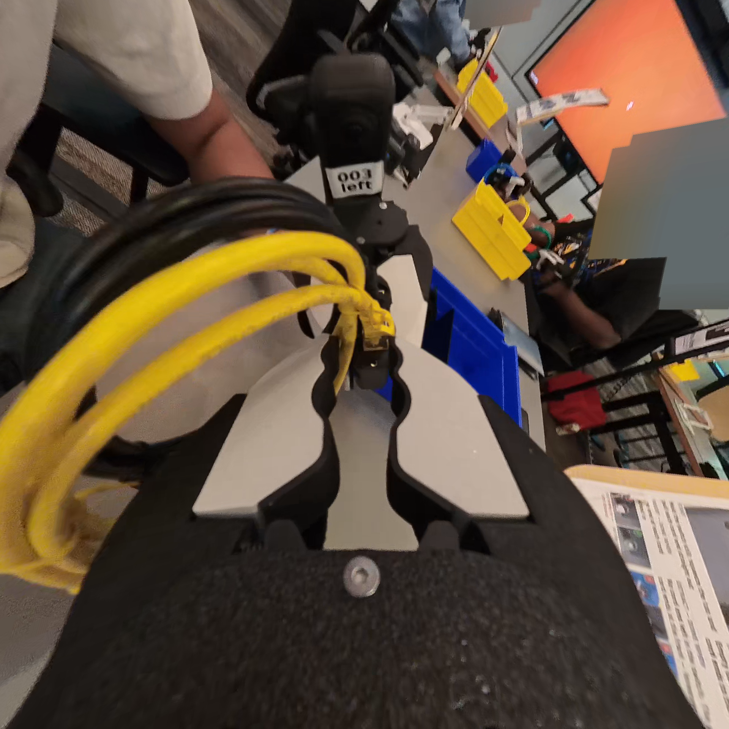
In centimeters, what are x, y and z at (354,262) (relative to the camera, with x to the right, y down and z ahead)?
(-0.3, -3.3, 10.0)

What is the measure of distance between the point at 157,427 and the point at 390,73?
1.017ft

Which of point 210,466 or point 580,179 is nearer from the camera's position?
point 210,466

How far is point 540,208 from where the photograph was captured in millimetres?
3664

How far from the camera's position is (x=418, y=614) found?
0.147 feet

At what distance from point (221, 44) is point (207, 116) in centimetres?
216.0

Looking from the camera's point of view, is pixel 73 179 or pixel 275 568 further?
pixel 73 179

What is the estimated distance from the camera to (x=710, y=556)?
1.062 feet

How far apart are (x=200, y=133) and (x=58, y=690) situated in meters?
0.47

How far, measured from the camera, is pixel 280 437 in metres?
0.08

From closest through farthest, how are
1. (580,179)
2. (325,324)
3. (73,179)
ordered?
(325,324), (73,179), (580,179)

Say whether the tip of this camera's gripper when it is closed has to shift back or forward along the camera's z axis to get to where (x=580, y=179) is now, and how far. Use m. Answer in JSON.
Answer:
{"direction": "forward", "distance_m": 3.415}

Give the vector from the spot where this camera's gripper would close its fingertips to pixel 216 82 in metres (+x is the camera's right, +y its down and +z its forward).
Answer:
(-0.766, -1.445, 1.438)

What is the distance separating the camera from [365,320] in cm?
13.2

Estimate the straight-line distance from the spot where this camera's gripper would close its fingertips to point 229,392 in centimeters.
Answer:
23.4

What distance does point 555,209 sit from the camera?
12.128 ft

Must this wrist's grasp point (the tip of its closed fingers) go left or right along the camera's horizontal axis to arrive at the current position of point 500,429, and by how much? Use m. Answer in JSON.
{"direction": "right", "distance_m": 0.036}

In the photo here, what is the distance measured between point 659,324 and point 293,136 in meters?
1.55

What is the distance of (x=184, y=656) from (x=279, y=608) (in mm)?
13

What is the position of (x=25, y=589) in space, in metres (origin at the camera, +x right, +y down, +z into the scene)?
(-0.218, 0.145, 0.197)

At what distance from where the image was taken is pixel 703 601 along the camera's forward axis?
30.2 cm

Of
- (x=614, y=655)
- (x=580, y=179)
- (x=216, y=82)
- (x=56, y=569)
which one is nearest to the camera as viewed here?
(x=614, y=655)

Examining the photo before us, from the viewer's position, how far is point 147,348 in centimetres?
29.0

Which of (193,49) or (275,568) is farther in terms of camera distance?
(193,49)

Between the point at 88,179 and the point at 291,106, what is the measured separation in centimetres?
69.3

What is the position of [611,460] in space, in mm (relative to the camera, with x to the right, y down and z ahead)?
(2299, 894, 2851)

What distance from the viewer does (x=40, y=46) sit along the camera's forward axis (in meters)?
0.23
